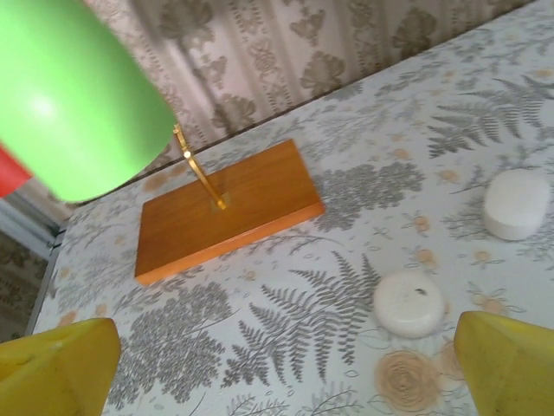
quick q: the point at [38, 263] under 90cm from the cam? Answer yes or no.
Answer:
Yes
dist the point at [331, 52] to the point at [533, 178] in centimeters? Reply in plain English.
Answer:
I get 31.3cm.
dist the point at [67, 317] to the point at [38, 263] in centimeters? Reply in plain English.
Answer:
~21.1cm
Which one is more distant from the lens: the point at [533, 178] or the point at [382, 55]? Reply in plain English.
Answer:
The point at [382, 55] sits farther back.
